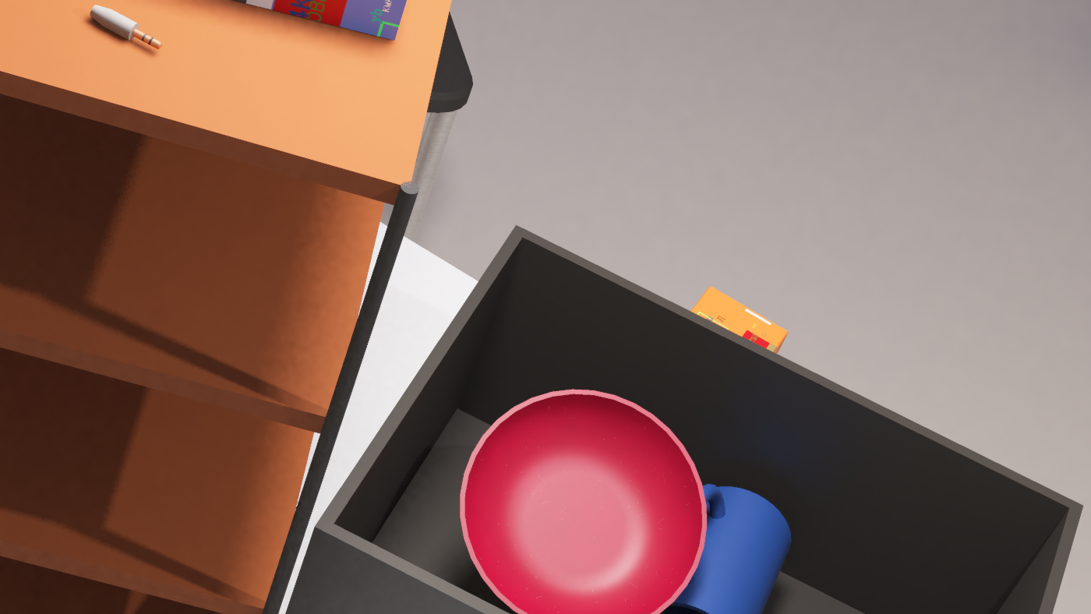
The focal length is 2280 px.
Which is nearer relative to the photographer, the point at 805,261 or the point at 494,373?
the point at 494,373

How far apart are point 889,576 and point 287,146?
2.213ft

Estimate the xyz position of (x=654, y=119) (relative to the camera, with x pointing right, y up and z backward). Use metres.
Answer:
(0.162, 0.277, -3.359)

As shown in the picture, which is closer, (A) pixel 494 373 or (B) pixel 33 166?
(B) pixel 33 166

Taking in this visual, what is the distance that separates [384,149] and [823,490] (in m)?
0.580

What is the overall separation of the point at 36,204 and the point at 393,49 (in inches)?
8.42

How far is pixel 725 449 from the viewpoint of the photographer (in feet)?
4.924

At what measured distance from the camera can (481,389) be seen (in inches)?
61.03

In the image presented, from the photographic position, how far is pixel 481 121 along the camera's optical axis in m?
3.242

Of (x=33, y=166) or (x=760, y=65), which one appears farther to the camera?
(x=760, y=65)

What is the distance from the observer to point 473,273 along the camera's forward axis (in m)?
3.017

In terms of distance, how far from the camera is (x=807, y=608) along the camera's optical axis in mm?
1531

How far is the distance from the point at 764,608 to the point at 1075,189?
2.159 meters

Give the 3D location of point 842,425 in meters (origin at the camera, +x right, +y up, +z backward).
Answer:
(0.189, -0.076, -1.453)

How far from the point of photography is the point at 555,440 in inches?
56.22

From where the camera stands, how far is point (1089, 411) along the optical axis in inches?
124.91

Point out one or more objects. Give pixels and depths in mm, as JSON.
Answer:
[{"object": "plug", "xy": [121, 25], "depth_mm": 1002}]

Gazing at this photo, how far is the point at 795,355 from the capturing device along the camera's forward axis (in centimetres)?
308.2
